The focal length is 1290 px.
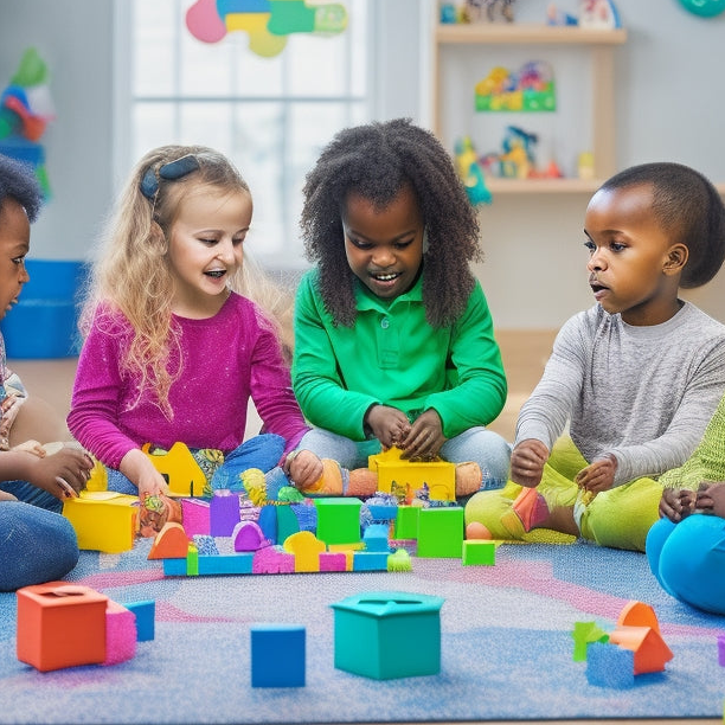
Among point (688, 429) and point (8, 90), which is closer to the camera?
point (688, 429)

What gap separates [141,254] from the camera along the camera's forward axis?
2201mm

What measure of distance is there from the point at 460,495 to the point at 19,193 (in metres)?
0.85

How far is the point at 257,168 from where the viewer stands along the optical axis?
5573 mm

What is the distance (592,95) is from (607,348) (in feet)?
8.70

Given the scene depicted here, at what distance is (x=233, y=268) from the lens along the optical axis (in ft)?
7.17

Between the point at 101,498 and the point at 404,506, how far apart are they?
1.38ft

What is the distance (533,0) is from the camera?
4438 mm

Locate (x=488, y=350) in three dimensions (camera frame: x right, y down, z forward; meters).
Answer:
(0.21, -0.02, 2.20)

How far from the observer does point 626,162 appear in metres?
4.55

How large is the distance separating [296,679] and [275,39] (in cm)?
458

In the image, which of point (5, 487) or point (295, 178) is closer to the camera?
point (5, 487)

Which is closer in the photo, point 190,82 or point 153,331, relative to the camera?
point 153,331

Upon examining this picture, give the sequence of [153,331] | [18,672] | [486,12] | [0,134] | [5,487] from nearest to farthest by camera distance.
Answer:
1. [18,672]
2. [5,487]
3. [153,331]
4. [486,12]
5. [0,134]

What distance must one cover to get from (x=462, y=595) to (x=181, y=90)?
14.3 feet

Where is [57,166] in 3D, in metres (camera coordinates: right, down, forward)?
(-1.28, -0.82, 5.41)

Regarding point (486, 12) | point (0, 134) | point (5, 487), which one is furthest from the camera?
point (0, 134)

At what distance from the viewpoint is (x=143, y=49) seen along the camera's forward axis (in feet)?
17.9

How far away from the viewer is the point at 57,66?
537 cm

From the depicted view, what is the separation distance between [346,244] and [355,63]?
3.51 metres

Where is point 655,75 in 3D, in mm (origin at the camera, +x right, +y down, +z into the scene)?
(1030, -1009, 4530)

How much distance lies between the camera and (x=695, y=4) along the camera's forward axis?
4452 millimetres

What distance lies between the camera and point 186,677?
3.68 ft
